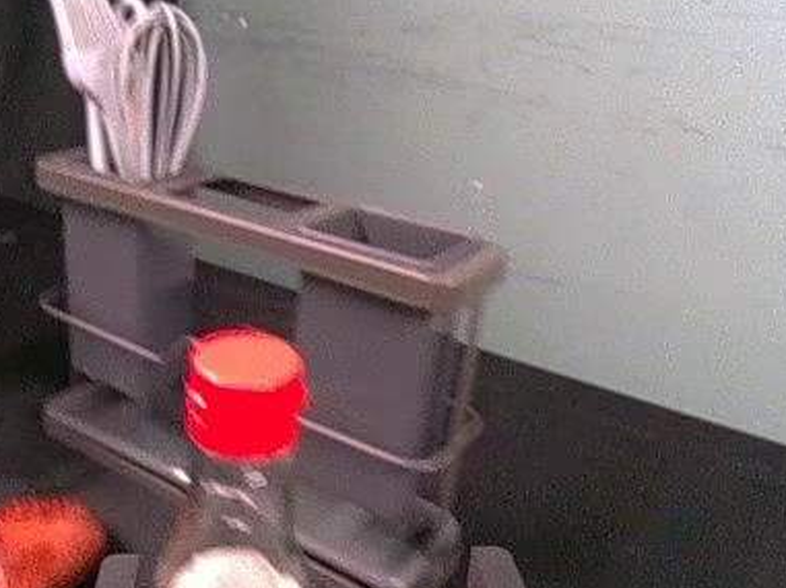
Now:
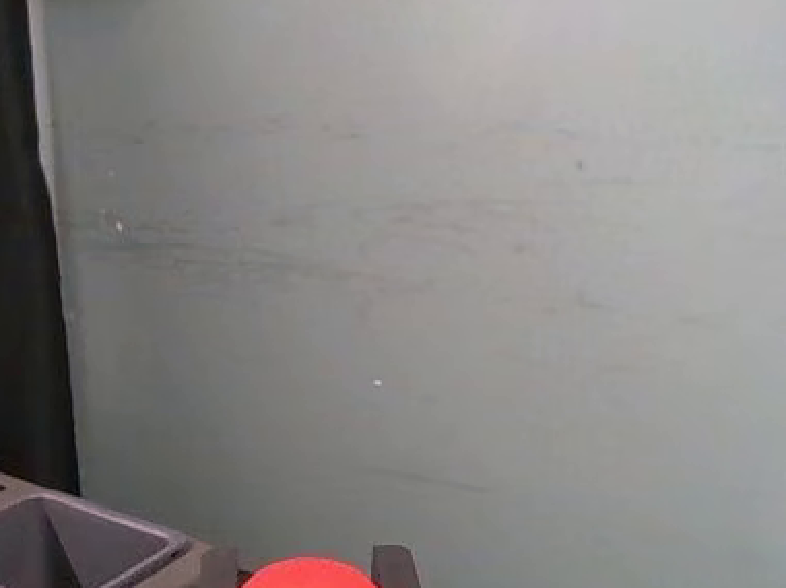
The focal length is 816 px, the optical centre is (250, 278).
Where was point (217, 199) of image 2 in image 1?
[346, 4]
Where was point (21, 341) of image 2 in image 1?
hidden
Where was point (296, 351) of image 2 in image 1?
[405, 152]
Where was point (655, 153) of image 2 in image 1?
out of view
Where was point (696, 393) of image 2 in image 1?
[770, 211]
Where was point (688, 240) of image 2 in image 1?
out of view
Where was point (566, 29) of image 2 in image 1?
out of view
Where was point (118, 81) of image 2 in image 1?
out of view
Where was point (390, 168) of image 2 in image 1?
out of view
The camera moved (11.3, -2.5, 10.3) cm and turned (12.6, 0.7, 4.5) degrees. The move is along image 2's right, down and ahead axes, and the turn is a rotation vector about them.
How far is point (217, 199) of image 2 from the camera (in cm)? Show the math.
In image 1: (346, 4)
Lens distortion: small
With the camera's turn undone = (346, 4) rotated by (-12.6, -0.7, -4.5) degrees = (318, 187)
Parallax in x = 318 − 217 = 101 px
Pixels from centre = 318 − 250 = 68 px
Depth = (focal length × move right − pixels from centre × move ahead) / parallax = (816 × 11.3 − 68 × 10.3) / 101 = (9220.8 − 700.4) / 101 = 8520.4 / 101 = 84.4 cm
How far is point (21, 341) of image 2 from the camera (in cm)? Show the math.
In image 1: hidden, so can't triangulate
Depth ≈ 94.8 cm
